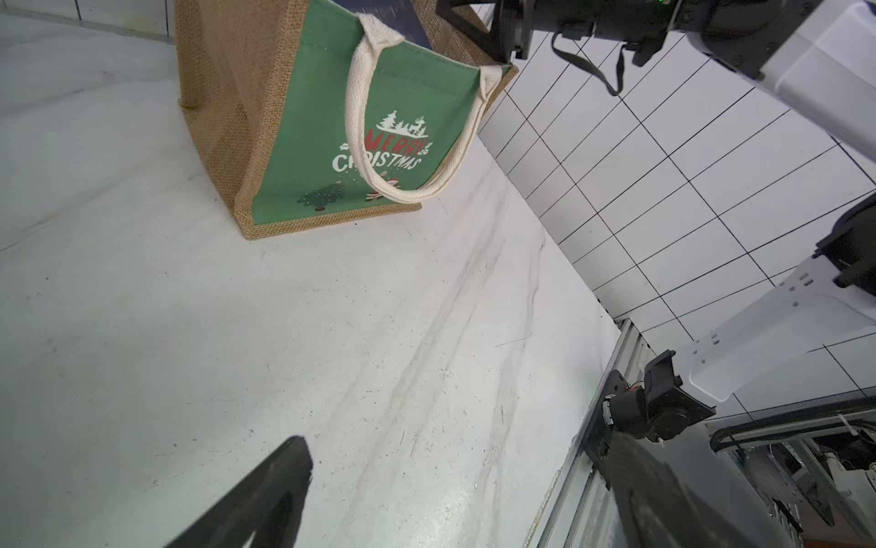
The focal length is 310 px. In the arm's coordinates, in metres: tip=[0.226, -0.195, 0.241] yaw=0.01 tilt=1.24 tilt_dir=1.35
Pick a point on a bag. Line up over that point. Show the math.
Bag: pixel (323, 143)
Spot straight below the gripper: (293, 511)
Error right in the image ≈ -0.078 m, ignoring height (the point only appears right of the landing spot because of the viewpoint)
Error up in the image ≈ 0.234 m
Image right, in the arm's axes = (cos(yaw), sin(yaw)) = (cos(0.01), sin(0.01)) = (1.000, 0.010)
Image up, in the arm's axes = (-sin(yaw), cos(yaw)) = (-0.010, 1.000)
Move = error right × image right + error up × image up = -0.078 × (1.000, 0.010) + 0.234 × (-0.010, 1.000) = (-0.080, 0.233) m
Goal = tip + move = (0.226, -0.195) + (-0.080, 0.233) = (0.146, 0.038) m
Length of the move = √((-0.080)² + 0.233²) = 0.246 m
Lined up to begin with (within 0.02 m)? 0.246 ≥ 0.02, so no
